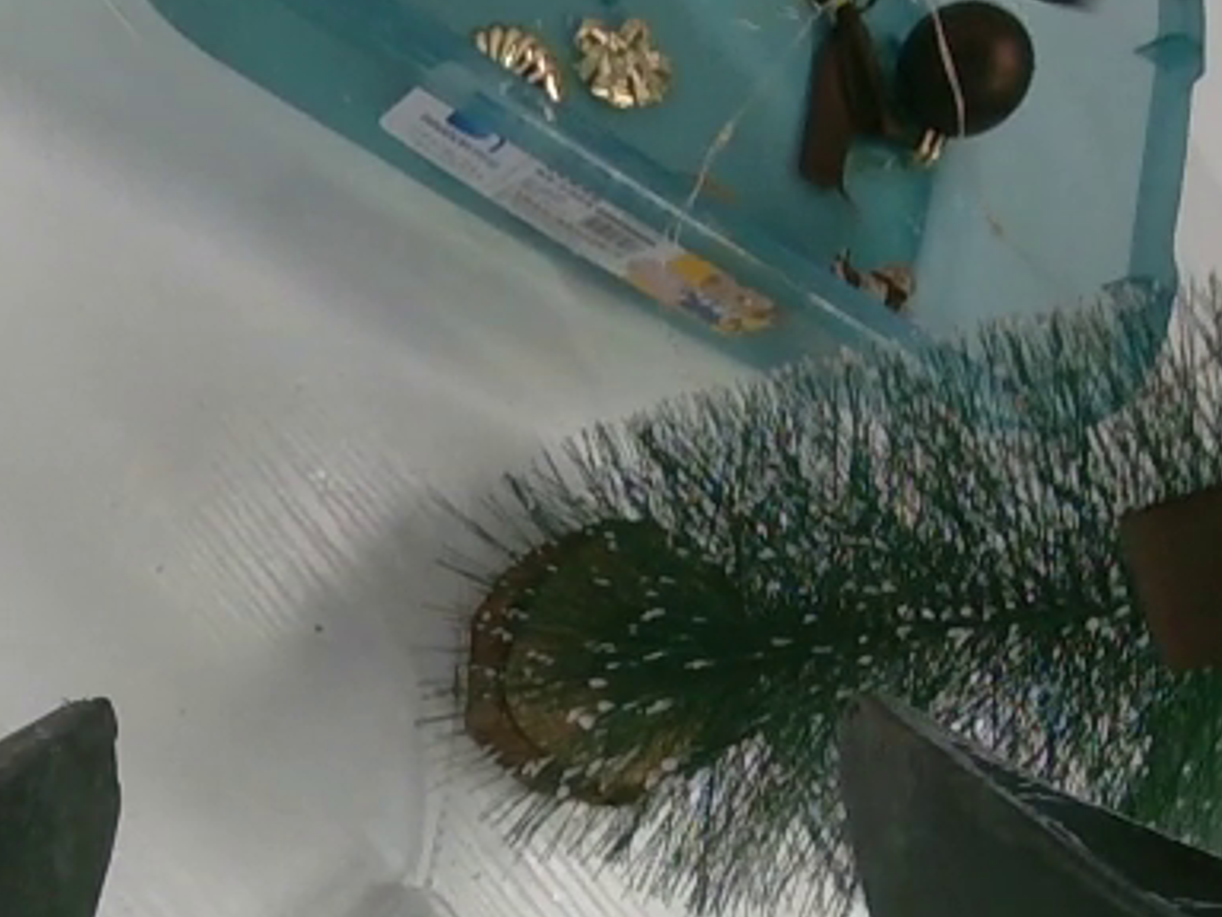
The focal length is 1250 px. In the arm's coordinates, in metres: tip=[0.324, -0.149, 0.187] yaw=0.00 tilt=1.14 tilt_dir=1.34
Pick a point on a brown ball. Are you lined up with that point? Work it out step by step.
Brown ball: at (984, 39)
Going straight down, the gripper lands at: (162, 779)
Gap right in the picture ≈ 0.265 m
Gap up in the picture ≈ 0.258 m
Picture right, in the arm's axes = (cos(yaw), sin(yaw)) = (cos(0.00), sin(0.00)) = (1.000, 0.000)
Picture up, in the arm's axes = (-sin(yaw), cos(yaw)) = (0.000, 1.000)
Move = gap right · picture right + gap up · picture up = 0.265 · (1.000, 0.000) + 0.258 · (0.000, 1.000) = (0.265, 0.258) m
Target = tip + move = (0.324, -0.149) + (0.265, 0.258) = (0.589, 0.109) m
Distance to move = √(0.265² + 0.258²) = 0.370 m
Lined up (within 0.02 m)? 0.370 ≥ 0.02, so no
